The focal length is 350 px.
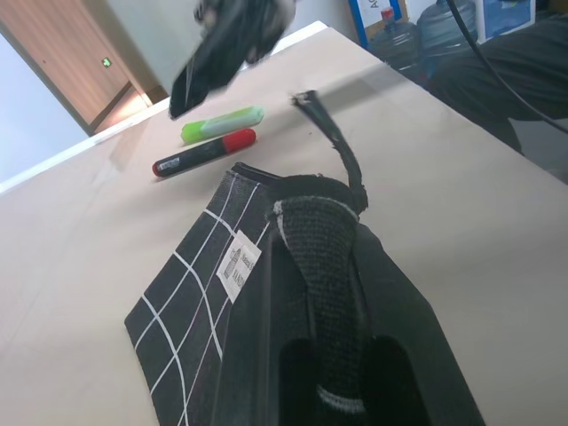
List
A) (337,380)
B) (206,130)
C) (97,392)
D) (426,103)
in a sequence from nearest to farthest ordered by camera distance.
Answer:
(337,380) < (97,392) < (426,103) < (206,130)

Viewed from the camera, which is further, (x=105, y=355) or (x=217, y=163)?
(x=217, y=163)

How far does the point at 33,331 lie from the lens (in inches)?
11.91

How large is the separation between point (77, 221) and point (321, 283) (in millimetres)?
475

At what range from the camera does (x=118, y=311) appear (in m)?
0.259

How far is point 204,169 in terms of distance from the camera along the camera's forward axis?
0.395 metres

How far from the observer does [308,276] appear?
6.5 centimetres

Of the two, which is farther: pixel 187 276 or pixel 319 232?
pixel 187 276

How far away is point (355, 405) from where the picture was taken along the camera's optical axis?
0.061 m

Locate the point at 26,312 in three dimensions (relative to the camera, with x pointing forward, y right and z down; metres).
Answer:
(0.332, -0.250, 0.094)

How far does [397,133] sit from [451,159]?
6.1 cm

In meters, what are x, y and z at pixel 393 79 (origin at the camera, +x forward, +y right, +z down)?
(0.354, 0.111, -0.139)

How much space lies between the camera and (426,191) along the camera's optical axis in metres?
0.214

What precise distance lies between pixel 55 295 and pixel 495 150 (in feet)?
1.273

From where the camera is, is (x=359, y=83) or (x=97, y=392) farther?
(x=359, y=83)

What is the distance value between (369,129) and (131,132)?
533 mm

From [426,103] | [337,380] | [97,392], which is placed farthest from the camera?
[426,103]

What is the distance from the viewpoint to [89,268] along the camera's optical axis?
33.9 cm

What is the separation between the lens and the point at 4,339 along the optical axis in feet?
1.028

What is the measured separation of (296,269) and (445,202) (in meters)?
0.163

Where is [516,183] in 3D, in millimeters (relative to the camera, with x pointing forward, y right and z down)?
(189, 127, -18)

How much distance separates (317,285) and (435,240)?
141mm

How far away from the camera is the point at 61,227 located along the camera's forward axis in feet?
1.515
